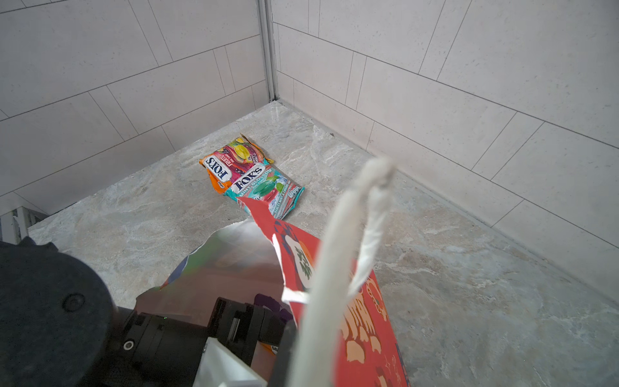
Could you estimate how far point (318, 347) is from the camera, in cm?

8.6 cm or so.

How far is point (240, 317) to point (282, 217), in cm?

My estimate is 29.9 cm.

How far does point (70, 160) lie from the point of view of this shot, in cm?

Roughly 53.6 cm.

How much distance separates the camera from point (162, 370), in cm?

Its depth is about 14.2 cm.

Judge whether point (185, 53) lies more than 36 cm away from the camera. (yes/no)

Yes

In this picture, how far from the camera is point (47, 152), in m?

It's 0.501 m away.

